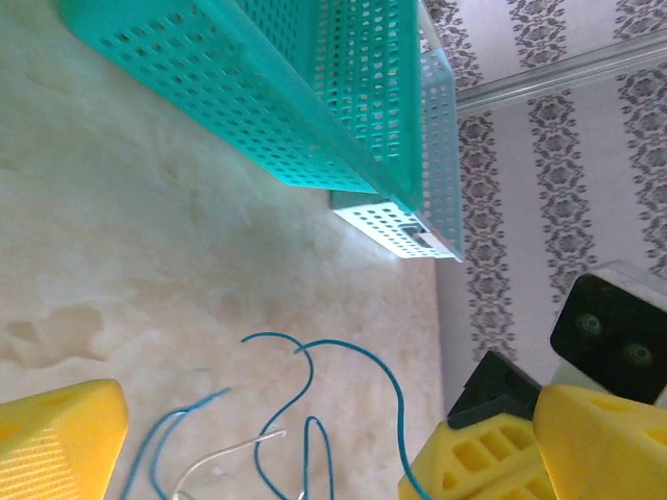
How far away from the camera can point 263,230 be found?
31.3 cm

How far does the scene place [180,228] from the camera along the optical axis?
0.246 meters

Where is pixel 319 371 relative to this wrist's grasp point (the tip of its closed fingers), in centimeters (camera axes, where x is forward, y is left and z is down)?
(26.4, 0.7, 6.9)

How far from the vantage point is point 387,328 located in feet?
1.622

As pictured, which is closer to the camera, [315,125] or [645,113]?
[315,125]

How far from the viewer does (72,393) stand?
0.272 feet

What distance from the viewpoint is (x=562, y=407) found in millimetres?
85

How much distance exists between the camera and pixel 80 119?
0.656ft

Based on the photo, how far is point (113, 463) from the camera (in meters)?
0.091

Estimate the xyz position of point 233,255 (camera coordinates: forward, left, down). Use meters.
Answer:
(0.282, 0.064, 0.002)

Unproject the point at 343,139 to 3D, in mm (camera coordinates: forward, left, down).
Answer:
(211, -9, -59)

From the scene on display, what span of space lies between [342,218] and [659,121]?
57.2 cm

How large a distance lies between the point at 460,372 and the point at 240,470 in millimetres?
547

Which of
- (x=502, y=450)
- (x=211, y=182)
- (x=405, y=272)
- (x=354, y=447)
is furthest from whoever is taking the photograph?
(x=405, y=272)

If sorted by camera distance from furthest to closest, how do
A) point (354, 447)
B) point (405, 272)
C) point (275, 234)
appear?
point (405, 272) > point (354, 447) > point (275, 234)

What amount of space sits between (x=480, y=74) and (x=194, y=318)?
706 millimetres

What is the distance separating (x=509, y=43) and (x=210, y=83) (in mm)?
627

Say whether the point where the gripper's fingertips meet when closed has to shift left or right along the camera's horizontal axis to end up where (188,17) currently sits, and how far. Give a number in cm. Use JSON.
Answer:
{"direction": "left", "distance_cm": 5.4}

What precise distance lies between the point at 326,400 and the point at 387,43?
0.324m

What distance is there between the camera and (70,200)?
19.1 cm

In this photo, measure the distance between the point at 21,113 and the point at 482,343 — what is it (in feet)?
2.312

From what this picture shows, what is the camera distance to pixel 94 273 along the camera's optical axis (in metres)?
0.197

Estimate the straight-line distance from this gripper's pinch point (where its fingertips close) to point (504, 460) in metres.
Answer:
0.084

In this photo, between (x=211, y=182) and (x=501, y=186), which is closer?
(x=211, y=182)

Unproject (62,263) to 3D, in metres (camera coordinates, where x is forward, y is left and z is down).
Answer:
(0.185, 0.121, 0.004)

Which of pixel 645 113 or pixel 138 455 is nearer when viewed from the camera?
pixel 138 455

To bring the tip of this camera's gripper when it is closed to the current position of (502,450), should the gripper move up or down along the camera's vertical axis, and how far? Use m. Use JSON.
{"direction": "down", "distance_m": 0.035}
